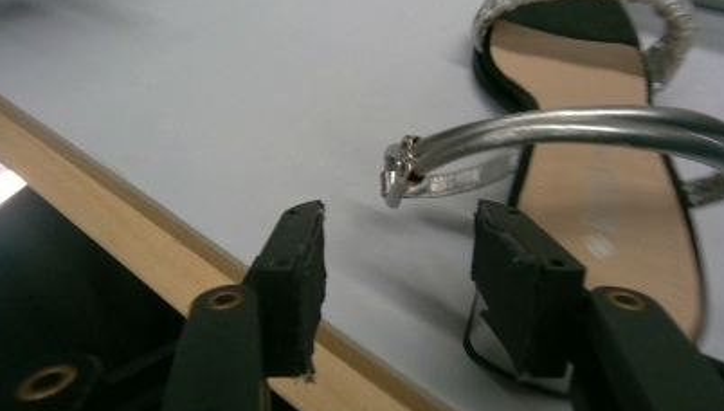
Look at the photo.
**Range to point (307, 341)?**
7.8 cm

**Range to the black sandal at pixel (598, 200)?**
14.1 cm

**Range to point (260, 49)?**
25.1 cm

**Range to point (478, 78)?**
22.1 cm

